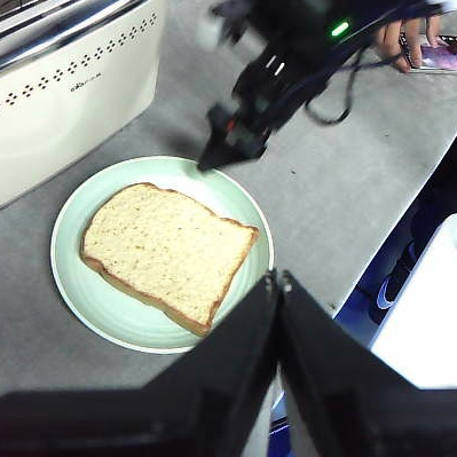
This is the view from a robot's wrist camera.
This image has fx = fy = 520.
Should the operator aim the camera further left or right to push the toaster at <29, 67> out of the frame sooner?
right
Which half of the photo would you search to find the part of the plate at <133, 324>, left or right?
left
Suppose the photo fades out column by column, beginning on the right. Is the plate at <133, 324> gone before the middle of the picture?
no
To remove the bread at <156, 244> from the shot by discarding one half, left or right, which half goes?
left
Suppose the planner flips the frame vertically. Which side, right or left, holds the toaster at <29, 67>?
left
